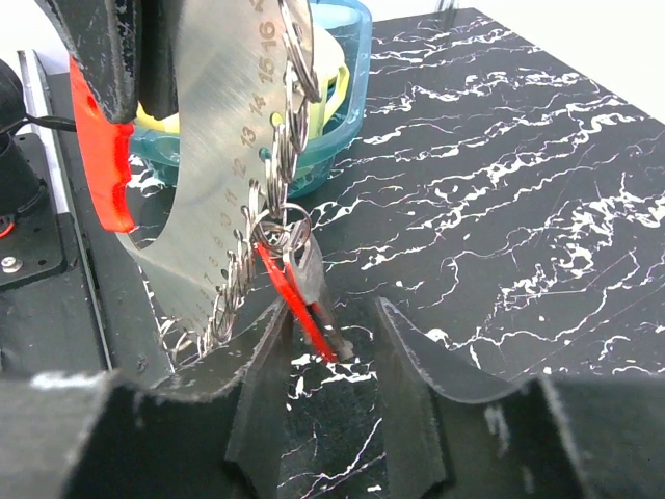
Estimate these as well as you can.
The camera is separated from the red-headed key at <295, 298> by one hundred twenty millimetres.
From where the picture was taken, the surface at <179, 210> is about one hundred thirty-one millimetres away.
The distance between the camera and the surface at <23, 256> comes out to three hundred thirty-four millimetres.
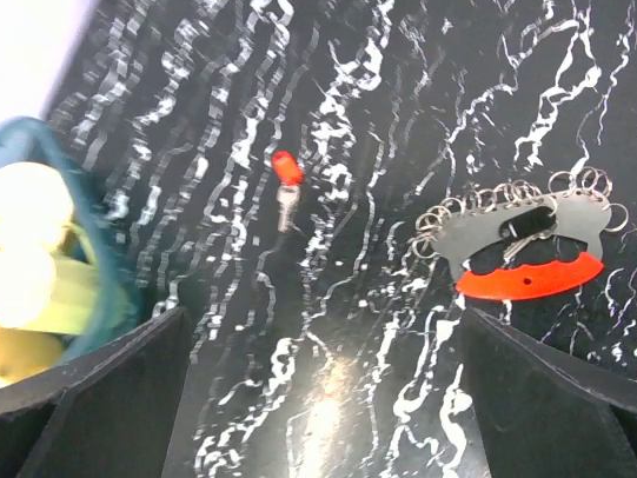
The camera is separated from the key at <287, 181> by five hundred fourteen millimetres.
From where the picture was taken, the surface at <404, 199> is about four hundred fifty-seven millimetres away.
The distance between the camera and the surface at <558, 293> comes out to three hundred seventy-seven millimetres.
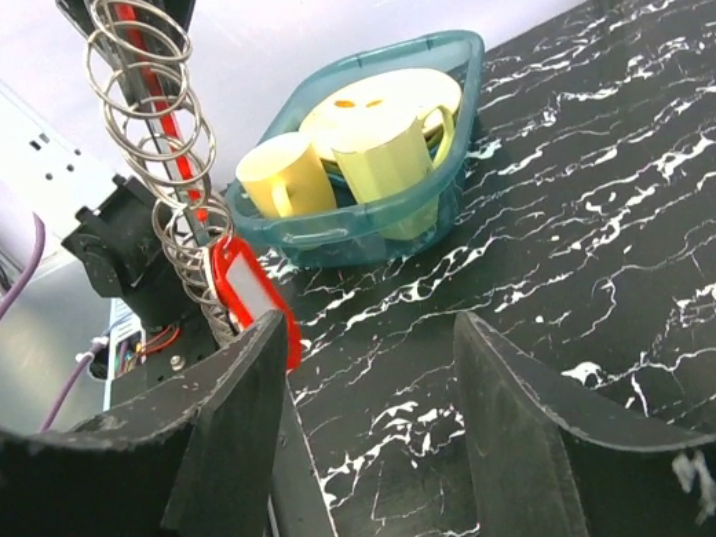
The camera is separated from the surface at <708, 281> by three hundred seventy millimetres.
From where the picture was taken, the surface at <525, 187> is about five hundred twenty millimetres away.
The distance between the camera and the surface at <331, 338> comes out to four hundred sixty-nine millimetres.
